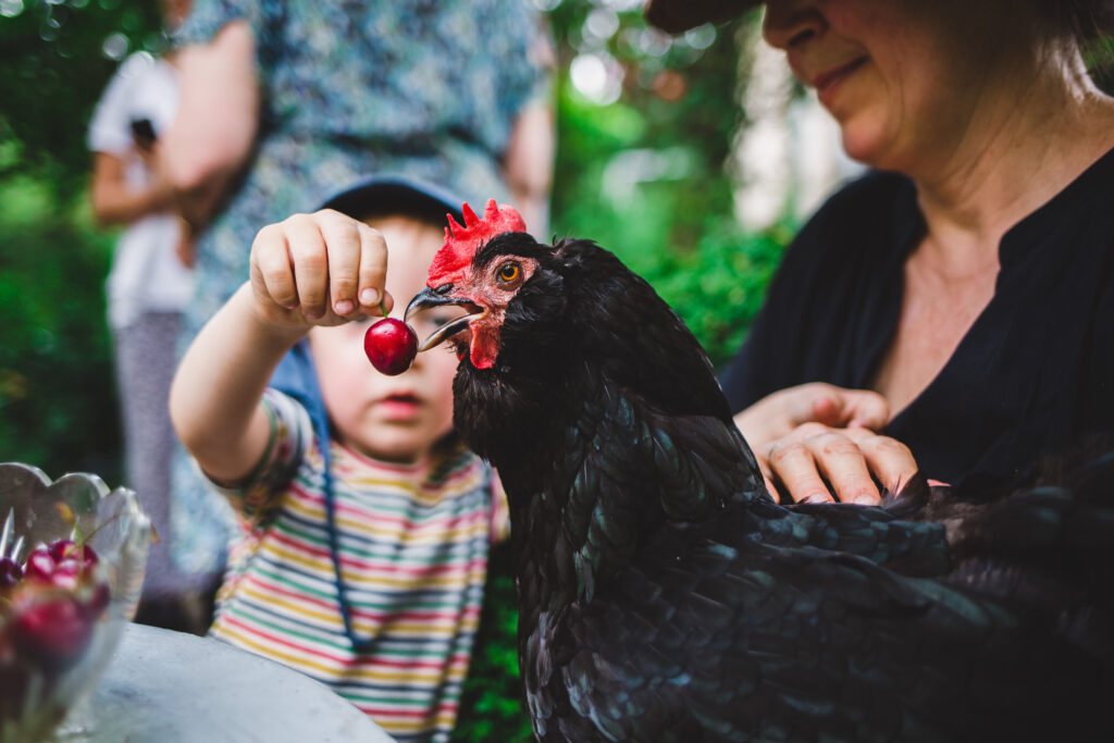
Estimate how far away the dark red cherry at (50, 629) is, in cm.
39.4
